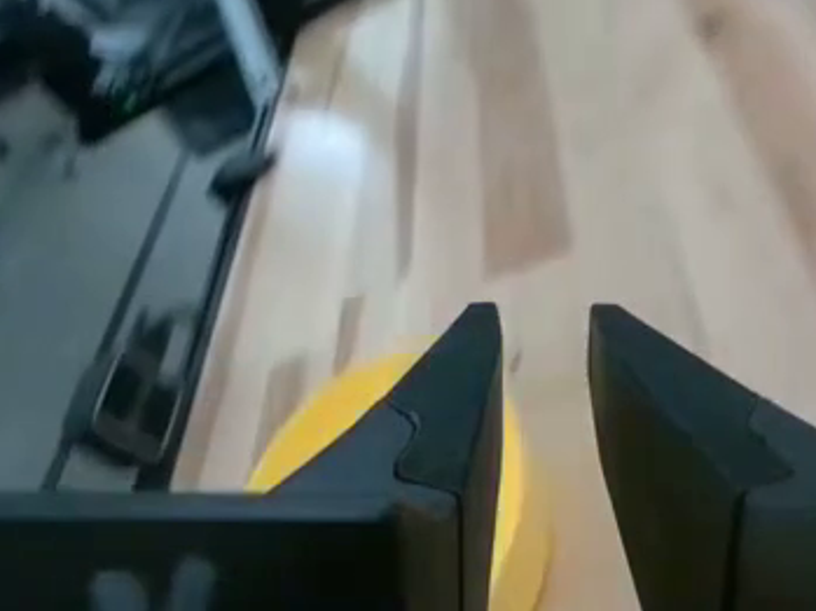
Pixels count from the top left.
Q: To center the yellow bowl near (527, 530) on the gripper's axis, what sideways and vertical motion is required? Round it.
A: Right: 0.01 m, down: 0.12 m.
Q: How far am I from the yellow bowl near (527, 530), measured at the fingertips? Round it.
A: 0.15 m.
